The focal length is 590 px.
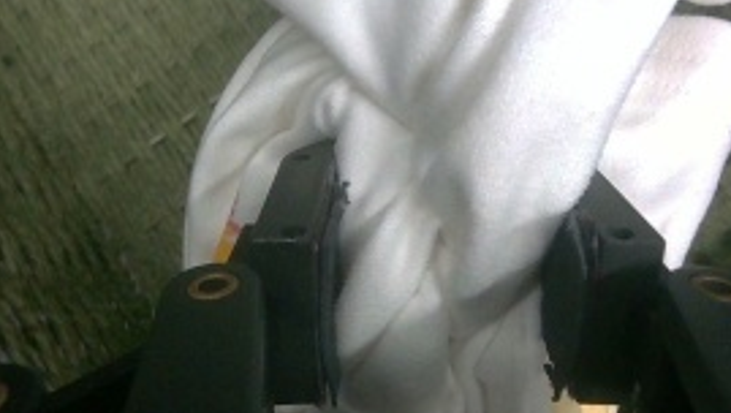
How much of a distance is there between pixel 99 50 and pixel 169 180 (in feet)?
0.193

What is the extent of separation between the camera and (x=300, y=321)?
0.080 meters

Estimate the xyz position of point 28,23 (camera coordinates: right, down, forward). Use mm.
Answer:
(-131, -71, 226)

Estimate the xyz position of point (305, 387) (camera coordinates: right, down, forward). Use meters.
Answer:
(-0.008, 0.025, 0.082)

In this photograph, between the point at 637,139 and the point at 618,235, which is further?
the point at 637,139

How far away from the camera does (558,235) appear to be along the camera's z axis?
3.37 inches

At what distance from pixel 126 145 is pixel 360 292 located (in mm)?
161

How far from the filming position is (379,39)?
90 millimetres

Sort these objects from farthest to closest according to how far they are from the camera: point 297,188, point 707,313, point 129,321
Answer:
point 129,321 > point 297,188 > point 707,313

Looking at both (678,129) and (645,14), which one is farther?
(678,129)

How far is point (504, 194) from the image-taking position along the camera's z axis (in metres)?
0.084

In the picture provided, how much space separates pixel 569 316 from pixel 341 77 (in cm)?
5.1

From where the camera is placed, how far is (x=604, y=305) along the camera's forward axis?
0.076 metres

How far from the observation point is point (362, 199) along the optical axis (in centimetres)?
9.4

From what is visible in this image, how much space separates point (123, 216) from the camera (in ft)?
0.722

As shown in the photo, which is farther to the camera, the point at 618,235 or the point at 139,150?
the point at 139,150

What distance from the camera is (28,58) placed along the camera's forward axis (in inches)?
8.88

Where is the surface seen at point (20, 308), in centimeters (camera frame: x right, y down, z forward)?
(-10.5, 3.1, 18.2)

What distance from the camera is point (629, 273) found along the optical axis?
0.075 metres

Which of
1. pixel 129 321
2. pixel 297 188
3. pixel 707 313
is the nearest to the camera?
pixel 707 313

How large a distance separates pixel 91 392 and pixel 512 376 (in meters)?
0.060

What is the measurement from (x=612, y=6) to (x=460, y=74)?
2.3cm
